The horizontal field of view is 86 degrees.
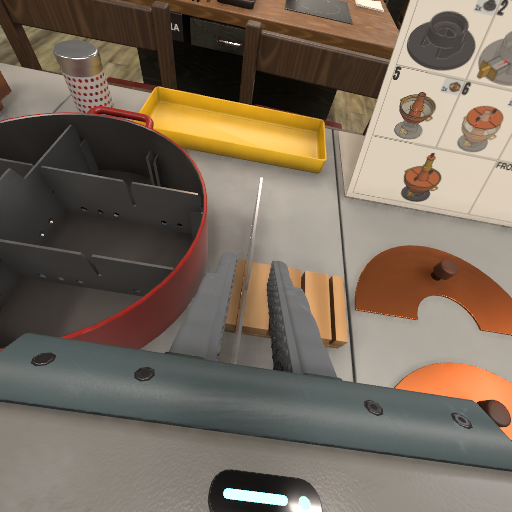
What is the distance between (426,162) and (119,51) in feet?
8.64

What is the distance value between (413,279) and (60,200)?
1.541ft

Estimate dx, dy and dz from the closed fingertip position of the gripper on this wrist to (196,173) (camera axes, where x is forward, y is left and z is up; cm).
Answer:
(10.1, 6.5, 10.5)

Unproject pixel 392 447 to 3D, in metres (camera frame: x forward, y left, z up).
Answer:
(0.060, -0.030, -0.042)

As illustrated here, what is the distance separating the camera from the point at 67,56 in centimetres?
35.7

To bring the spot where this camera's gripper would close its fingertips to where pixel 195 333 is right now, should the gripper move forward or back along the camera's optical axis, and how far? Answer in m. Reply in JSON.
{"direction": "back", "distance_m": 0.106}

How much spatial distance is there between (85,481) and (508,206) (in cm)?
61.2

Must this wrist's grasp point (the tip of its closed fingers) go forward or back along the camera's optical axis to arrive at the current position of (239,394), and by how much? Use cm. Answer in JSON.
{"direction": "back", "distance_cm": 14.2}

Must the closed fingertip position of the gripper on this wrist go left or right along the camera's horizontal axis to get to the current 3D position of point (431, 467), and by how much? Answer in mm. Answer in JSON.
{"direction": "right", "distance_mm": 39}

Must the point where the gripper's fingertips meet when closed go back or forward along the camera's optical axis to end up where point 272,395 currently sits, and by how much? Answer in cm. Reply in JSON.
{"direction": "back", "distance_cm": 14.0}

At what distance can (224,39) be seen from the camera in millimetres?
936

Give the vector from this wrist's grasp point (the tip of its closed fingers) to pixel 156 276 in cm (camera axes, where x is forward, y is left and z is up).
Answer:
(5.4, 9.3, -0.8)

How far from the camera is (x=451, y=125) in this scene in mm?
398

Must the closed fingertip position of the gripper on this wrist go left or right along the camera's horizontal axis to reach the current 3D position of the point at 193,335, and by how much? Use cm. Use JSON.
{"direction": "left", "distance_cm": 2.0}

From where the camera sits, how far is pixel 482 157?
0.42 m

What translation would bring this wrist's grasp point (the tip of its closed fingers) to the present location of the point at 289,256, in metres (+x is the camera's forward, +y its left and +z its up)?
(0.163, -0.048, 0.011)

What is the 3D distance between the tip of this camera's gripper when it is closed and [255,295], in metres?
0.10

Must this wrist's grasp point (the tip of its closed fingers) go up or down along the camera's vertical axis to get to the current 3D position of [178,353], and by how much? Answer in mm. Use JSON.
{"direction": "down", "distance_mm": 20}

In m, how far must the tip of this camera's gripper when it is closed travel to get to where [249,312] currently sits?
0.10

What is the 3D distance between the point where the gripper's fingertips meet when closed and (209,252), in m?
0.16
